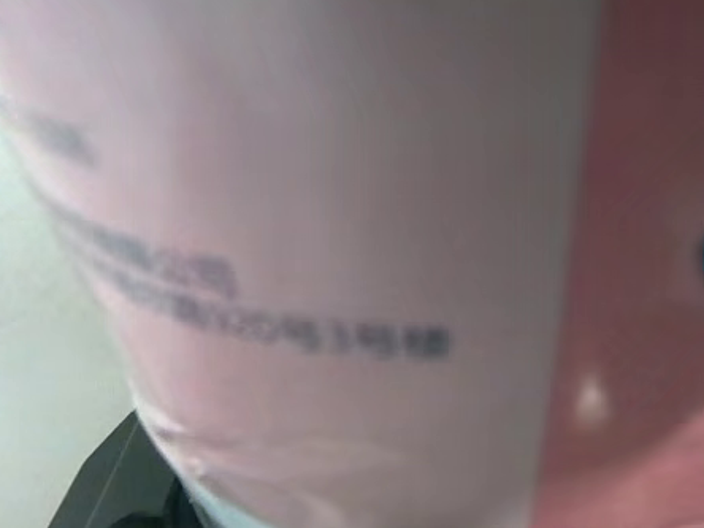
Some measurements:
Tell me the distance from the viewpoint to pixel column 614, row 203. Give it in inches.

1.7

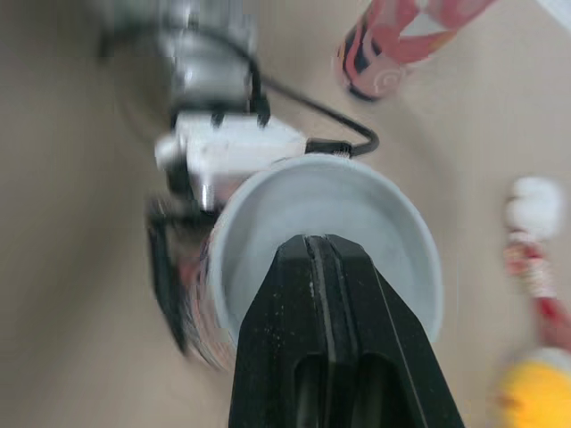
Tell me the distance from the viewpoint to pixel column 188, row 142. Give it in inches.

5.6

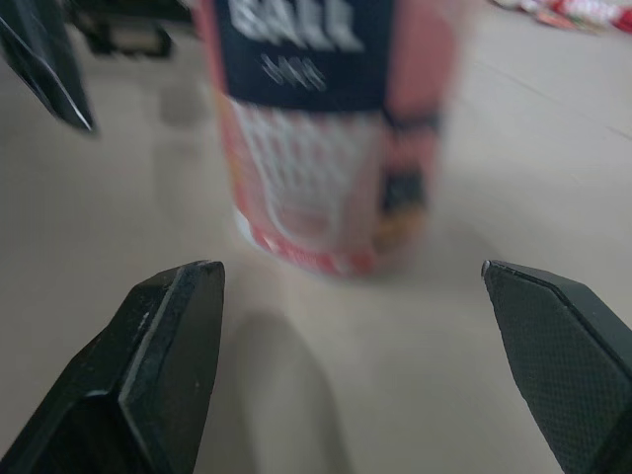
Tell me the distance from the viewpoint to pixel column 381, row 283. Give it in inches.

4.5

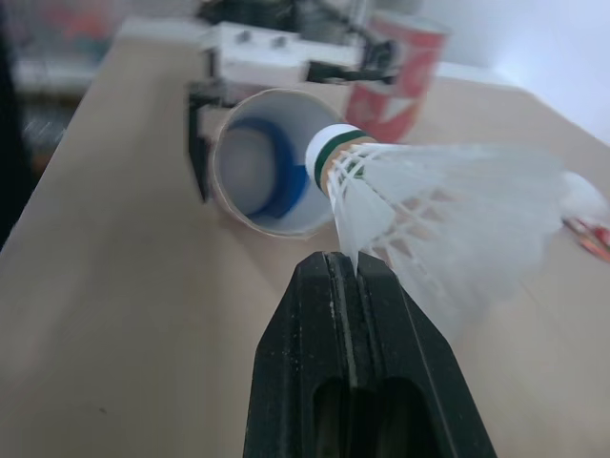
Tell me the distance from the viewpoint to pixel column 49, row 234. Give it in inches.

10.2

